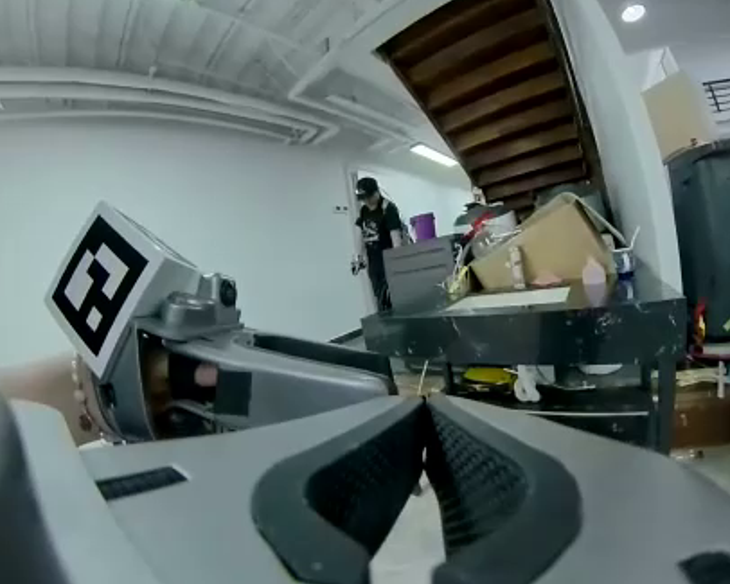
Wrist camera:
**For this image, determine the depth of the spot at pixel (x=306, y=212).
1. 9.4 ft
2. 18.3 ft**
1

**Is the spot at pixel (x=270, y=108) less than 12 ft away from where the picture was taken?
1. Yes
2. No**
1

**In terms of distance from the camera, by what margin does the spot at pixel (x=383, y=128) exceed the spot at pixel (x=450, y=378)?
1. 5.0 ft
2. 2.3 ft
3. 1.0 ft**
1

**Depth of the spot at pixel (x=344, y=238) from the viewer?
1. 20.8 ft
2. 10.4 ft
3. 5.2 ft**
2

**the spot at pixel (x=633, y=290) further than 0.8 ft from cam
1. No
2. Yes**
2

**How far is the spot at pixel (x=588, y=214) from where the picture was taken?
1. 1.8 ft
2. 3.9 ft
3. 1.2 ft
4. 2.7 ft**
4

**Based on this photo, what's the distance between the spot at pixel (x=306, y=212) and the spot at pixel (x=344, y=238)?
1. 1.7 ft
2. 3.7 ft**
1

